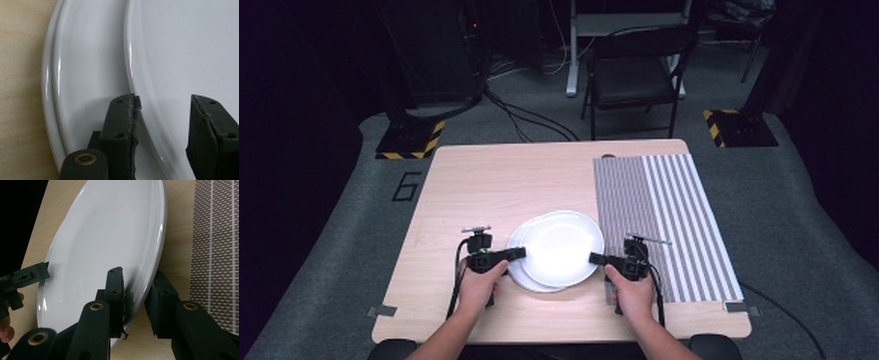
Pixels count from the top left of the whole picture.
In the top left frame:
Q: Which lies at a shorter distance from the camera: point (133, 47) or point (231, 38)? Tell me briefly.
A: Point (133, 47), by the look of it.
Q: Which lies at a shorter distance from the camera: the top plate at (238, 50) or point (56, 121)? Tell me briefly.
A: Point (56, 121), by the look of it.
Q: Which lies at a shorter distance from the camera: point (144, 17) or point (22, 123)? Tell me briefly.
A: Point (22, 123), by the look of it.
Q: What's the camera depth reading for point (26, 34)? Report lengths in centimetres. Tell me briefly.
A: It's 12.3 cm away.
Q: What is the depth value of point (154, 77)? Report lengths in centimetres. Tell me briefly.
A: The depth is 13.0 cm.
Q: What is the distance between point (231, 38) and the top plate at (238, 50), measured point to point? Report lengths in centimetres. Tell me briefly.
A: Roughly 1.0 cm.
